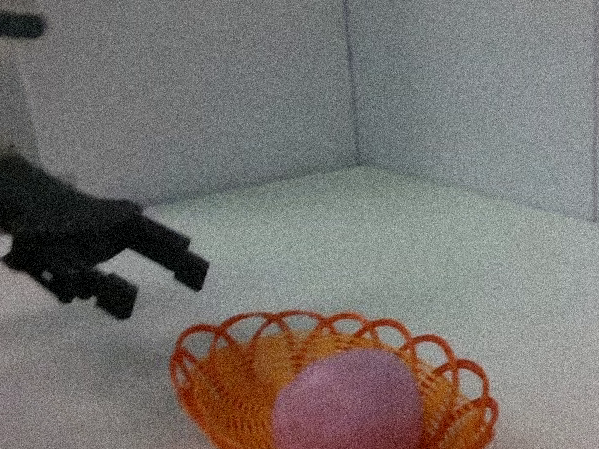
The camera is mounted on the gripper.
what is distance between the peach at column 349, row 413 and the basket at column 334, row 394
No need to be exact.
Looks like 10 mm.

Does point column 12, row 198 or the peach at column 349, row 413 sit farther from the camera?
Farther: point column 12, row 198

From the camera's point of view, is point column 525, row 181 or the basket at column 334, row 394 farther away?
Point column 525, row 181 is the farther one.

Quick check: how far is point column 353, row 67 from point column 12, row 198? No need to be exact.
Estimated: 621 mm.

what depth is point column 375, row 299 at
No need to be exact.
I'd say 524 mm.

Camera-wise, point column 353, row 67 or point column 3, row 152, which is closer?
Going with point column 3, row 152.

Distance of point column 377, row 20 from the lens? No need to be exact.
884 mm from the camera.

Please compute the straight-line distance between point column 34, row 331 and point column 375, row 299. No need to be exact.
The distance is about 240 mm.

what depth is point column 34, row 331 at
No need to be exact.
Point column 34, row 331 sits about 530 mm away.

